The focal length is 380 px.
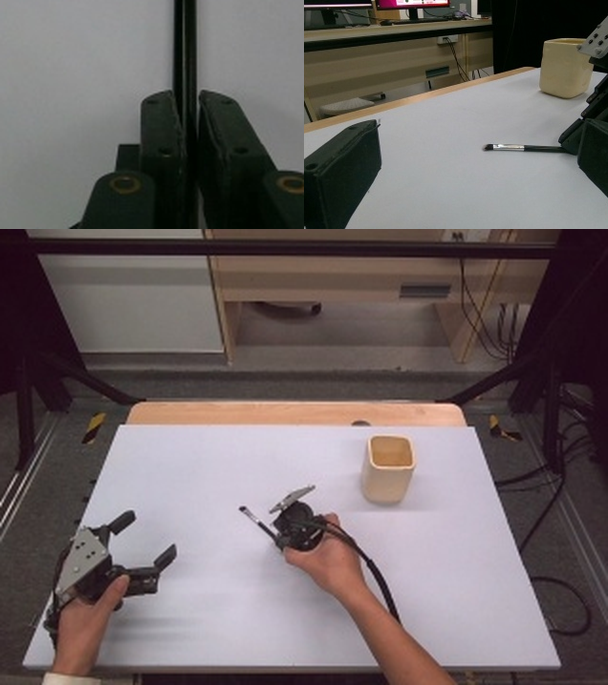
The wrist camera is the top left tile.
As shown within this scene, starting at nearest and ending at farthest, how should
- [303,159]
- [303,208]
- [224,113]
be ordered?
[303,208] → [224,113] → [303,159]

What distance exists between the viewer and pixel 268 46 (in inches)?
4.62

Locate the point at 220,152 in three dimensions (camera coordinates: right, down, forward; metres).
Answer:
(0.013, 0.007, 0.075)

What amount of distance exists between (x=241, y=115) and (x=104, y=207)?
38mm

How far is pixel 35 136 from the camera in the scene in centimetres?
11.5

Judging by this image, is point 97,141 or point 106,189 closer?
point 106,189

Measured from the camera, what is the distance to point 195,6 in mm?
123

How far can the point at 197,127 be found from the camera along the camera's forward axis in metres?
0.094

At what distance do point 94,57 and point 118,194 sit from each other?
0.213ft

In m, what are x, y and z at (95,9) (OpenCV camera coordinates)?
(-0.019, -0.035, 0.125)

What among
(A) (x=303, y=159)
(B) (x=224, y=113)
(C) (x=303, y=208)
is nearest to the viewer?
(C) (x=303, y=208)

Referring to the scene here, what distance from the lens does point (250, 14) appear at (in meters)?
0.121

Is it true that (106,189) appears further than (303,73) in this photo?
No

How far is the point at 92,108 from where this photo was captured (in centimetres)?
11.6

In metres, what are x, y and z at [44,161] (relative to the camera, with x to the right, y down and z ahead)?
(-0.031, 0.014, 0.113)

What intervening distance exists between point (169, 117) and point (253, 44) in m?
0.048

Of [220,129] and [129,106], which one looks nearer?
[220,129]

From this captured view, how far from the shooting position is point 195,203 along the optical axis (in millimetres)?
88

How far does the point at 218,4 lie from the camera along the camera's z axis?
0.123m

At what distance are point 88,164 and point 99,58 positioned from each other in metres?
0.033

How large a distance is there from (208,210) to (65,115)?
5.5 cm

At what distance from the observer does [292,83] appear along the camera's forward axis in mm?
114
